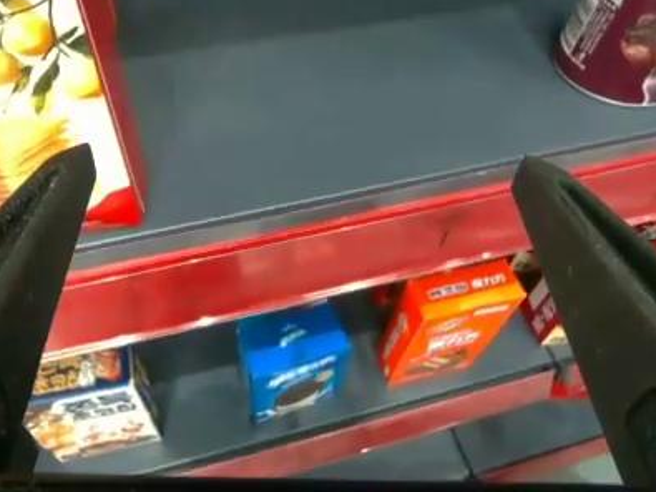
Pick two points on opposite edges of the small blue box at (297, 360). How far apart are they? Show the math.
Actual span ≈ 9.8 cm
Edge pixels: (247, 371), (351, 350)
Span in the image = √((351 − 247)² + (371 − 350)²) = 106 px
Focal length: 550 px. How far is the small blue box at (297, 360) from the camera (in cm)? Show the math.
Depth = focal length × actual span / span in the image = 550 × 9.8 / 106 = 50.8 cm
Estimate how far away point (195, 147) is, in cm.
27.4
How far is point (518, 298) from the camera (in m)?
0.49
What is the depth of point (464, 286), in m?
0.49
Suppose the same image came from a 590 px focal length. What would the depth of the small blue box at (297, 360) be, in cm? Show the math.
Depth = focal length × actual span / span in the image = 590 × 9.8 / 106 = 54.5 cm
